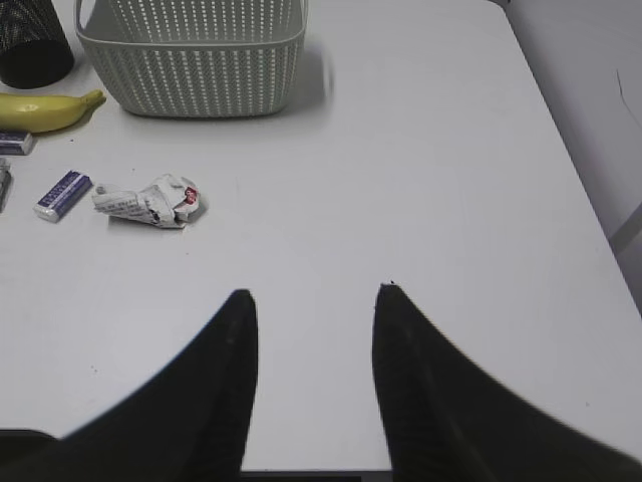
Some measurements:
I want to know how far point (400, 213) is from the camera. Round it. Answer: about 17 inches
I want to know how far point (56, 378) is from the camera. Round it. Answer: about 13 inches
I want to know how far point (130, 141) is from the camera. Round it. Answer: about 19 inches
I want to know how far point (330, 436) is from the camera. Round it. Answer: about 13 inches
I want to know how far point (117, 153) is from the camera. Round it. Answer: about 18 inches
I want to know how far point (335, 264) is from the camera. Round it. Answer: about 16 inches
